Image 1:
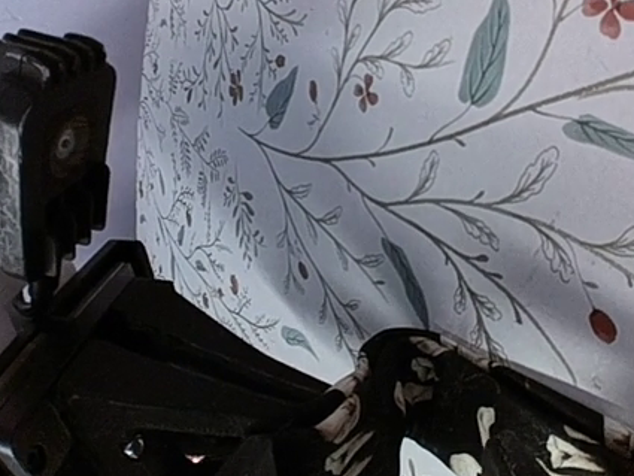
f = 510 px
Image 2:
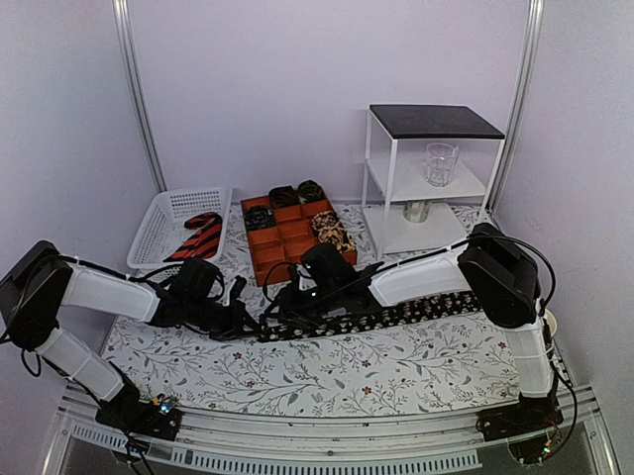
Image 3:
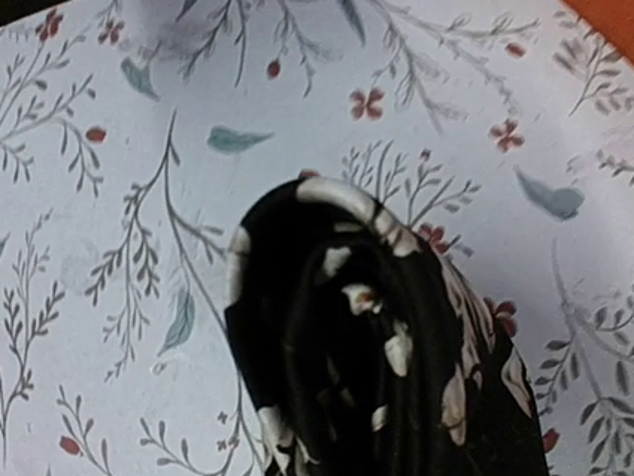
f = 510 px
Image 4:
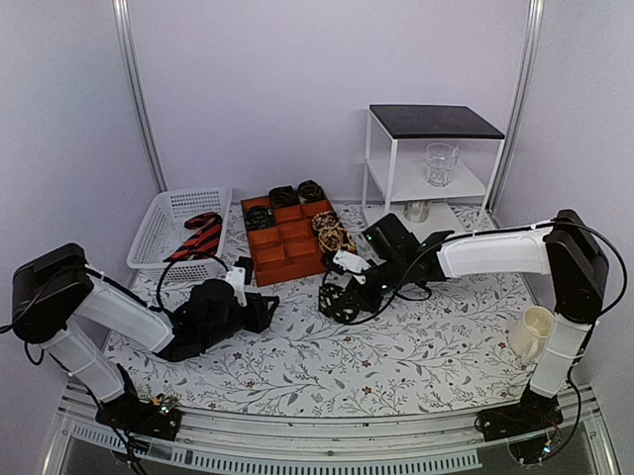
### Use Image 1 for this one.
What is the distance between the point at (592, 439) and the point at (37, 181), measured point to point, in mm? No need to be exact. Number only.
131

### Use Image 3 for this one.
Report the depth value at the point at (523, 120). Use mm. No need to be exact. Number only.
177

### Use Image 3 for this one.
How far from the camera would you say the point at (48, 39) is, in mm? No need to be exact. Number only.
228

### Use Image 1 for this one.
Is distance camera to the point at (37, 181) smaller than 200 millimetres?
Yes.

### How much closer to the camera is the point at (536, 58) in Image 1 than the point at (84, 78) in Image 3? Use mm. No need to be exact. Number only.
114

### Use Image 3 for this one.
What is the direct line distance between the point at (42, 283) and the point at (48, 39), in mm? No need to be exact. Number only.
126

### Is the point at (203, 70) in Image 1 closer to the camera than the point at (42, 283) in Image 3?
No.

